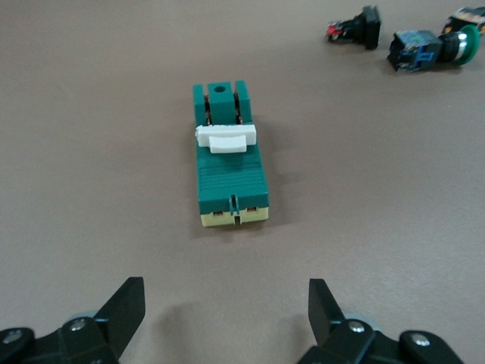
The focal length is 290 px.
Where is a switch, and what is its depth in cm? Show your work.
Pixel: (227, 159)
Endpoints: (196, 156), (259, 149)
Size in pixels = sqrt((259 - 196)^2 + (156 - 149)^2) = 63 px
Physical size: about 4.2 cm
Distance from the camera = focal length * physical size / size in pixels = 290 * 4.2 / 63 = 19.3 cm
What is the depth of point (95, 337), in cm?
10.1
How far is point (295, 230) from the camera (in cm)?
19.1
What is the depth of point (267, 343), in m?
0.148
